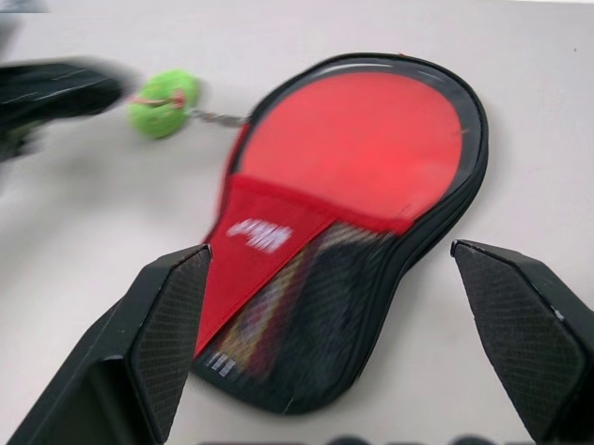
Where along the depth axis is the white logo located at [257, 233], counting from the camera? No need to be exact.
Around 22 cm.
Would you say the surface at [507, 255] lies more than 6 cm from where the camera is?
yes
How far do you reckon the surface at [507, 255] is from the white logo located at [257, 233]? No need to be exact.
Straight line: 16 cm.
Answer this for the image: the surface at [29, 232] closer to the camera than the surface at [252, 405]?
no
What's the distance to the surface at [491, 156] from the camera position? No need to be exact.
24 cm.
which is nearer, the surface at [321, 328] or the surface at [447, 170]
The surface at [321, 328] is nearer.
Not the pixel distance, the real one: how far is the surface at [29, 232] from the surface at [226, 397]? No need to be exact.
Best guess: 21 cm.
